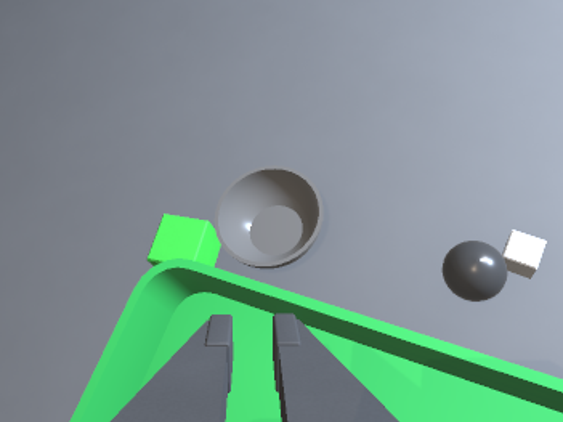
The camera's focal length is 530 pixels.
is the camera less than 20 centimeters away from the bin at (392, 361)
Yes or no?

no

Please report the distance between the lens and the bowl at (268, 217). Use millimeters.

Close to 421 millimeters.

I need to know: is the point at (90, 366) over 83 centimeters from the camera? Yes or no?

no

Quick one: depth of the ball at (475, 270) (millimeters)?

337 millimeters or so.

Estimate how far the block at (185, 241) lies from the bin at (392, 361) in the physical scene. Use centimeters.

Approximately 16.7 centimeters.

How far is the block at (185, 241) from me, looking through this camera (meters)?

It's 0.387 meters away.

